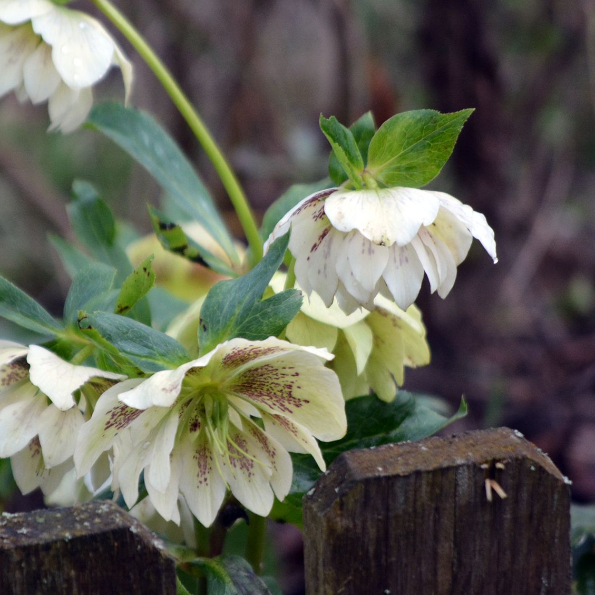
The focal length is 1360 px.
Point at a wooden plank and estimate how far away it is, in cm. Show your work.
Position in the image: (435, 548)
Opposite edges: (306, 586), (567, 505)
Size in the image = √((567 - 306)² + (586 - 505)²) = 273 px
Physical size ≈ 7.2 cm
Distance from the camera = focal length × physical size / size in the image = 1360 × 7.2 / 273 = 35.9 cm
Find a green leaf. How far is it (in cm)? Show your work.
Position in the image: (368, 436)
Opposite edges: (270, 515), (464, 401)
Size in the image = √((464 - 270)² + (515 - 401)²) = 225 px
Physical size ≈ 6.7 cm
Distance from the camera = focal length × physical size / size in the image = 1360 × 6.7 / 225 = 40.5 cm
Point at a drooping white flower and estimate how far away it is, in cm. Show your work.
Position in the image: (218, 427)
Opposite edges: (76, 465), (339, 394)
Size in the image = √((339 - 76)² + (465 - 394)²) = 272 px
Physical size ≈ 7.2 cm
Distance from the camera = focal length × physical size / size in the image = 1360 × 7.2 / 272 = 36.0 cm
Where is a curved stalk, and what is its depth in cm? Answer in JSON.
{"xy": [191, 120], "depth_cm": 41.8}
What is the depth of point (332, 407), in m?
0.36
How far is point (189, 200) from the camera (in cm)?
45.4
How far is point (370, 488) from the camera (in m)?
0.35
